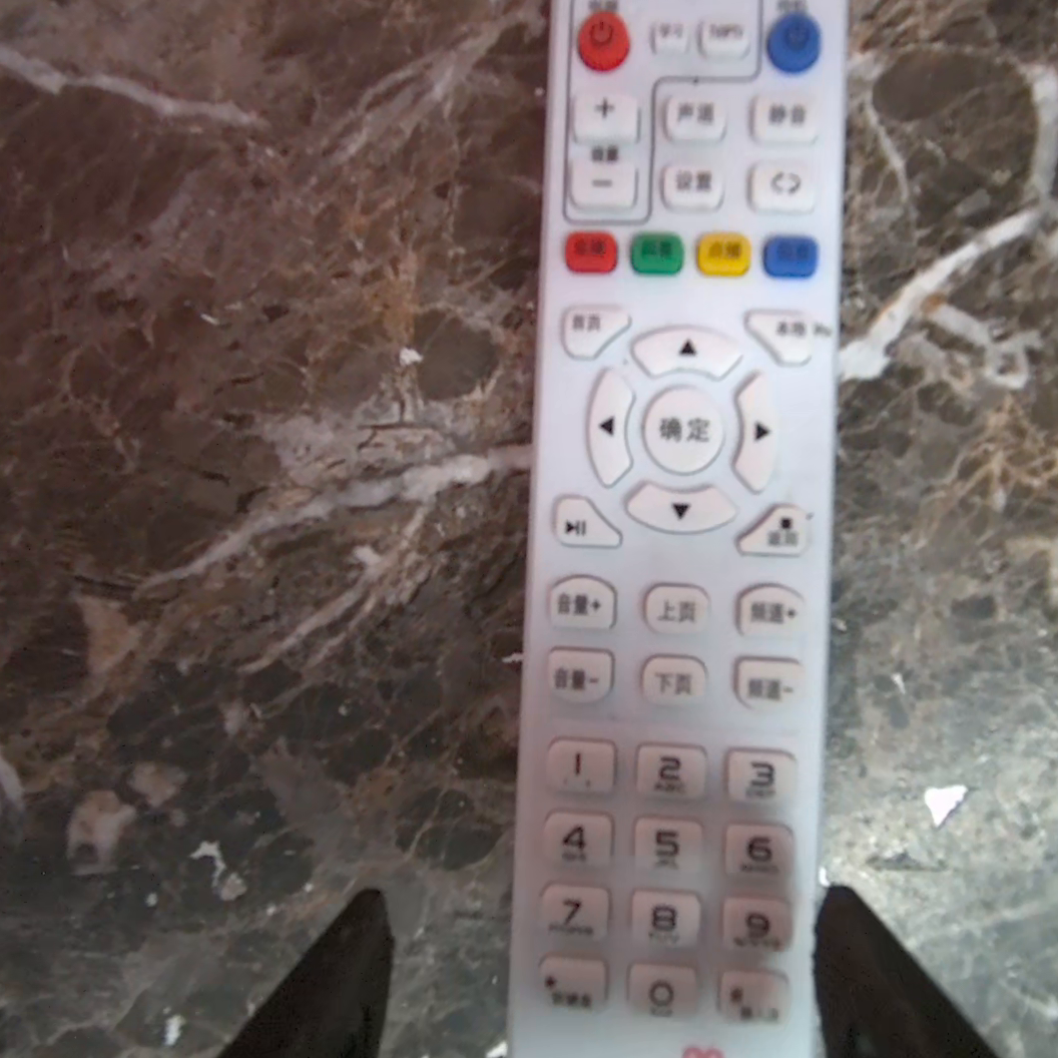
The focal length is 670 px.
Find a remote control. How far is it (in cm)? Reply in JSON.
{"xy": [692, 164], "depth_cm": 11.0}
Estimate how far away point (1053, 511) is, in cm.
12.3
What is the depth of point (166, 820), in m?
0.133
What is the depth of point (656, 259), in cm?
11.1
